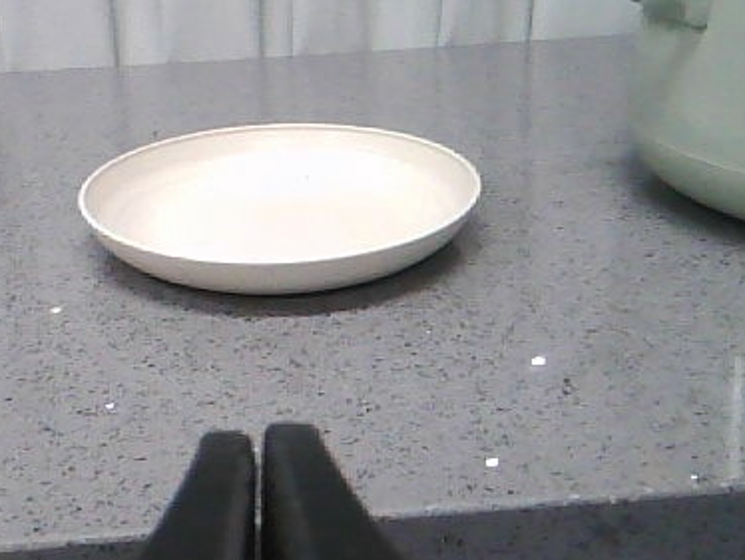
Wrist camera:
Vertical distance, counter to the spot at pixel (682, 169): 3 cm
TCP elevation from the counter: 12 cm
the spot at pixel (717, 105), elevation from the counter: 7 cm
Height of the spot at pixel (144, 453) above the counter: 0 cm
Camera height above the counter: 19 cm
